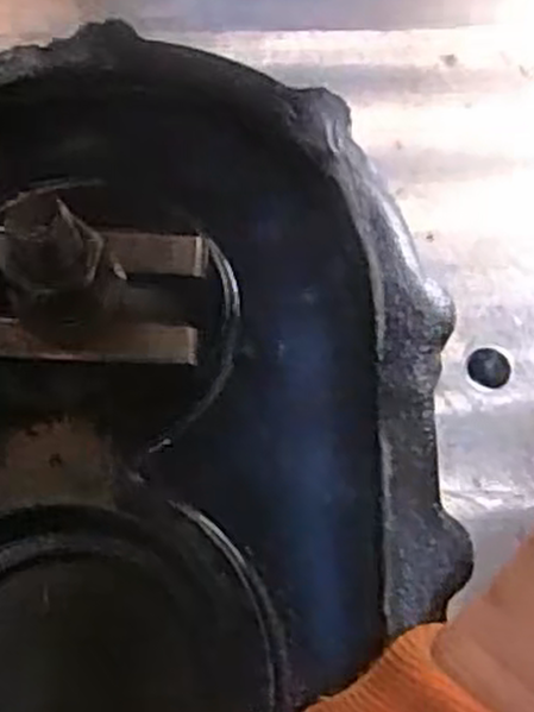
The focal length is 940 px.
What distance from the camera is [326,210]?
0.941ft

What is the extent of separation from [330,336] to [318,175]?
0.178 ft

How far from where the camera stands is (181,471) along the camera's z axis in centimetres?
25.8

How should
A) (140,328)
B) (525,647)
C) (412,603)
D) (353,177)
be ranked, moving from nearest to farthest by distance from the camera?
1. (525,647)
2. (412,603)
3. (140,328)
4. (353,177)

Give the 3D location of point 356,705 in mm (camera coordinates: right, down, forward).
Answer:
(19, 74, 196)

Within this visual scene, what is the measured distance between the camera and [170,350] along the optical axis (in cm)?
25.6

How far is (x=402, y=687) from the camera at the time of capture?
0.19 metres

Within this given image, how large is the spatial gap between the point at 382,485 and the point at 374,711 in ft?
0.23

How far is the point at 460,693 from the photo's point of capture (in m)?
0.18

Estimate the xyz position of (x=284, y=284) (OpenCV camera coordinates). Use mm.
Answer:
(5, -21, 281)

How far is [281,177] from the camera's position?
0.966 feet

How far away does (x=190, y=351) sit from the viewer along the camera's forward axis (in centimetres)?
25.6

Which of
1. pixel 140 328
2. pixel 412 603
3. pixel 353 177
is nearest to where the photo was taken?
pixel 412 603

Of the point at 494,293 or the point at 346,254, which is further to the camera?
the point at 494,293

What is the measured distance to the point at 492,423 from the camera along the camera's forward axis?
0.30 metres

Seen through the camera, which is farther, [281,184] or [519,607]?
[281,184]

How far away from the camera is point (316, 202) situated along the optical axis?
0.29 m

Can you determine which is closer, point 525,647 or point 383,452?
point 525,647

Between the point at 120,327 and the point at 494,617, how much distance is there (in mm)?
127

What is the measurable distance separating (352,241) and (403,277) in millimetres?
19

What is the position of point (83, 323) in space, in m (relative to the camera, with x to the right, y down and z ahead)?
(-0.050, -0.009, 0.259)

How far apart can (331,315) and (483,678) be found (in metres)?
0.12
